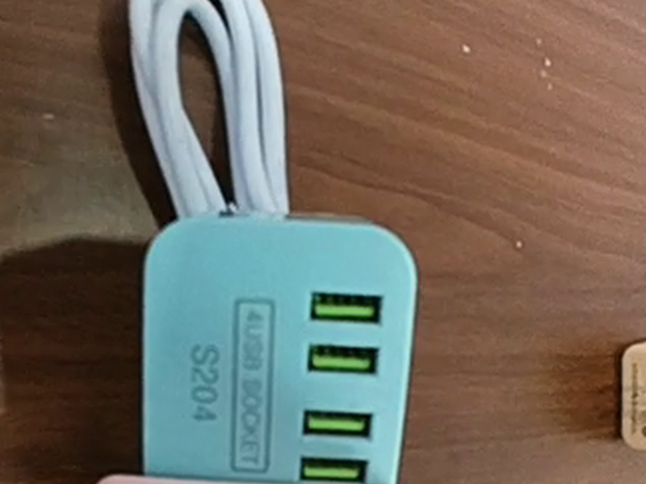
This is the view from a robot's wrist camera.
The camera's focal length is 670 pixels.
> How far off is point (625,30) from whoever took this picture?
38.0 cm.
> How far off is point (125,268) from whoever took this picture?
20.3 cm.
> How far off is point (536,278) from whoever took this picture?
30.7 cm.
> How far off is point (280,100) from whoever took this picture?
21.9 cm.
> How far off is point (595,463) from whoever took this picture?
32.9 cm.
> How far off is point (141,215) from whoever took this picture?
20.8 cm.
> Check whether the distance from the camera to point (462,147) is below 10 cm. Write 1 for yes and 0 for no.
0
